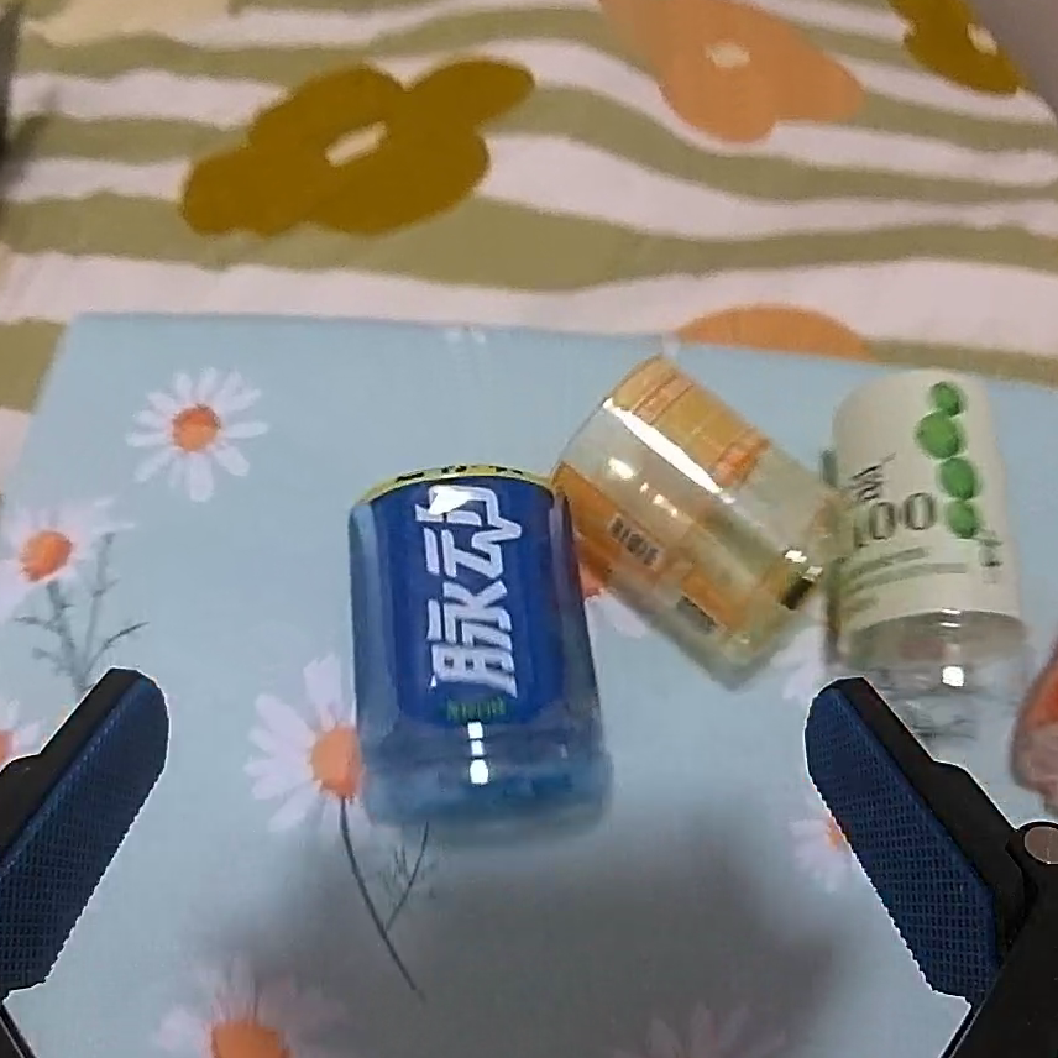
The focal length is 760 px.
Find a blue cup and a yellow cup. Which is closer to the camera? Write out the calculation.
Blue cup: at (472, 645), depth ≈ 17.4 cm
Yellow cup: at (695, 534), depth ≈ 19.9 cm
Depths: 17.4 < 19.9
Closer: blue cup
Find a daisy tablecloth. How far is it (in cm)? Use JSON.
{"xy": [497, 1041], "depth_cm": 17.6}
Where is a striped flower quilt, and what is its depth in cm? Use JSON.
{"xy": [497, 114], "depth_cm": 58.7}
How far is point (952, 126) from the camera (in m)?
0.652
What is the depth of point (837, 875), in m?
0.199
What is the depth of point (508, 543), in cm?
18.7
